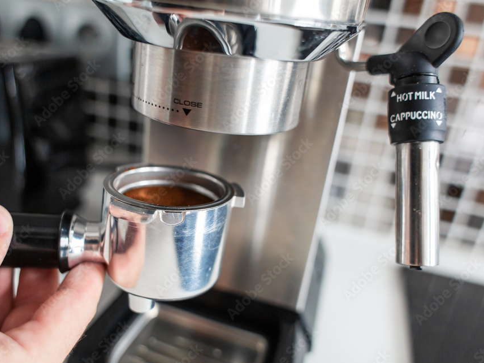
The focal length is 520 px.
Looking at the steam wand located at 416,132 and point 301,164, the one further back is point 301,164.
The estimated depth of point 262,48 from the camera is 25.9 centimetres.
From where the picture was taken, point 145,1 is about 24.8 centimetres away.
